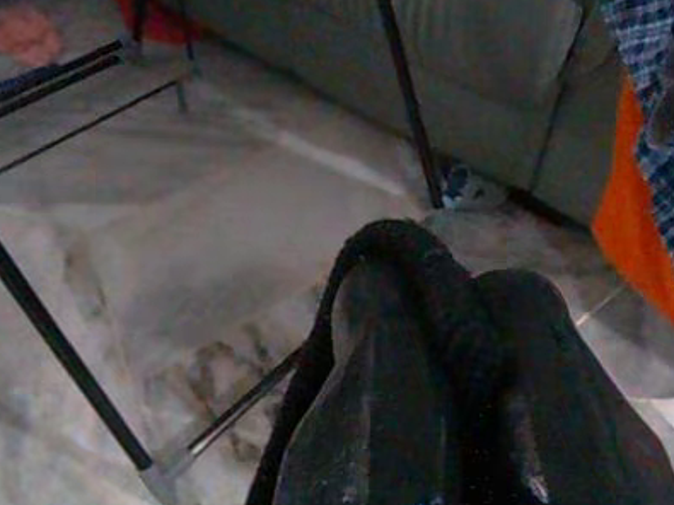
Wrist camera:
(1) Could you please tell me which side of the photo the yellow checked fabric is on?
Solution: The checked fabric is on the right side, but it is blue rather than yellow.
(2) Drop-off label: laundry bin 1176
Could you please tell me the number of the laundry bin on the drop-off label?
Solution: The drop-off label gives laundry bin number 1176.
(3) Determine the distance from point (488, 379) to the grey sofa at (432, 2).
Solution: 84.9 cm
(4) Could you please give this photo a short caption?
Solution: Metal frame on a floor beside a sofa
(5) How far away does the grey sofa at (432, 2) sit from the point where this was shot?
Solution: 84.6 cm
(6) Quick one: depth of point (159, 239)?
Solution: 99.3 cm
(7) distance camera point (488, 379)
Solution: 6.7 cm
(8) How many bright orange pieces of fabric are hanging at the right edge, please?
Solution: There is one bright orange piece of fabric at the right edge.
